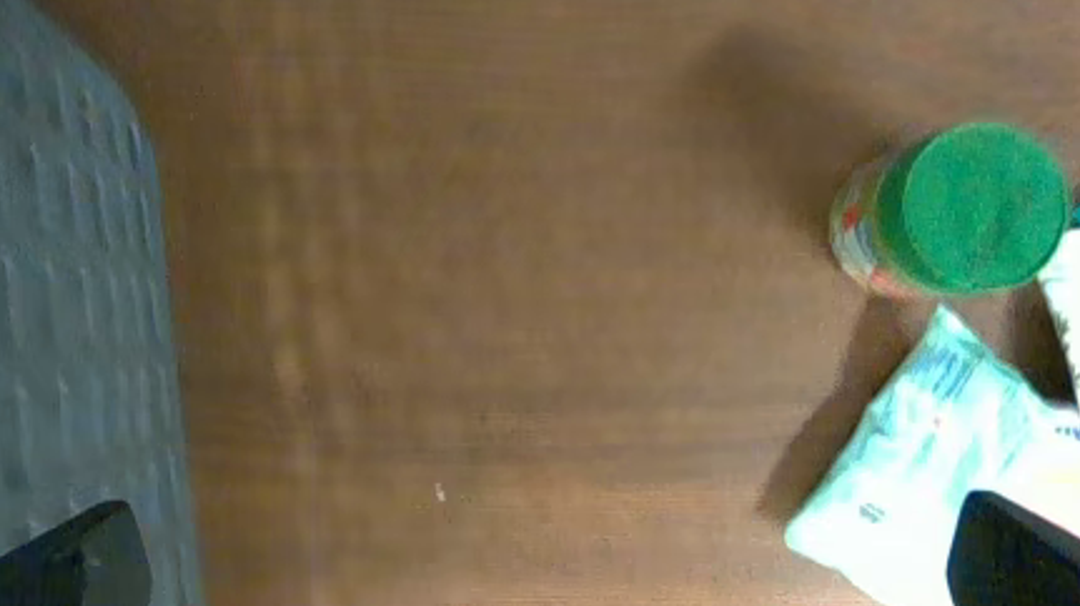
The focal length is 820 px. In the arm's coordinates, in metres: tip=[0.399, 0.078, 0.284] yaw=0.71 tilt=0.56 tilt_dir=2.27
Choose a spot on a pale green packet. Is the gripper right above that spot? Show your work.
Pale green packet: pixel (955, 419)
Where the gripper would land: (545, 388)
Offset right in the image ≈ 0.179 m
Offset up in the image ≈ -0.009 m
Image right, in the arm's axes = (cos(yaw), sin(yaw)) = (cos(0.71), sin(0.71)) = (0.758, 0.652)
Image up, in the arm's axes = (-sin(yaw), cos(yaw)) = (-0.652, 0.758)
Move = offset right × image right + offset up × image up = 0.179 × (0.758, 0.652) + (-0.009) × (-0.652, 0.758) = (0.142, 0.110) m
New position = tip + move = (0.399, 0.078) + (0.142, 0.110) = (0.541, 0.188) m
Distance to move = √(0.142² + 0.110²) = 0.180 m
Lined up (within 0.02 m)? 0.180 ≥ 0.02, so no
